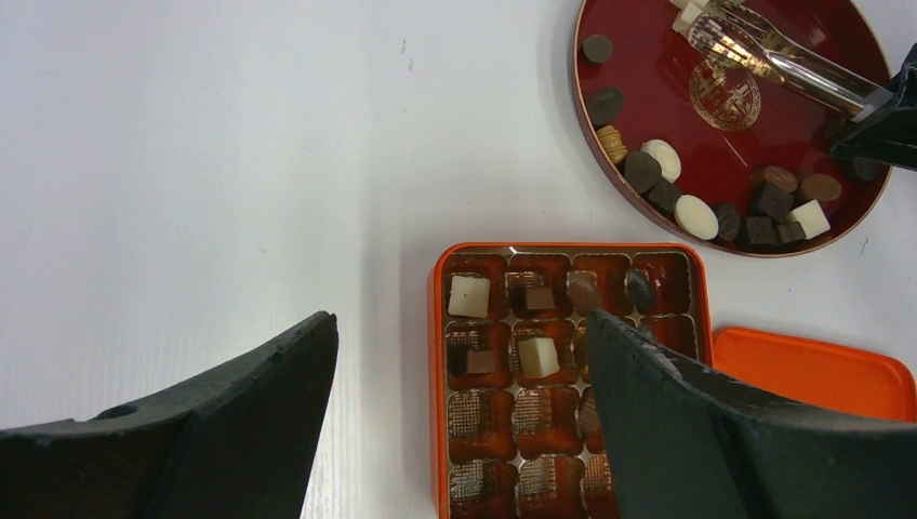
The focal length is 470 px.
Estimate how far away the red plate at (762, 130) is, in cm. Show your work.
Real size ≈ 26.6 cm
Edges: (575, 53), (844, 233)
Apparent size = sqrt((844 - 575)^2 + (233 - 53)^2) = 324 px
Depth = focal length * real size / apparent size = 470 * 26.6 / 324 = 38.6 cm
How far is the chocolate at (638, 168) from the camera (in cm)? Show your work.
Real size ≈ 3.0 cm
Edges: (627, 157), (654, 184)
Apparent size = sqrt((654 - 627)^2 + (184 - 157)^2) = 38 px
Depth = focal length * real size / apparent size = 470 * 3.0 / 38 = 37.1 cm
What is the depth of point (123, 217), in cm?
31.1
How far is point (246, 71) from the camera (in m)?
0.34
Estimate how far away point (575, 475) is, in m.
0.32
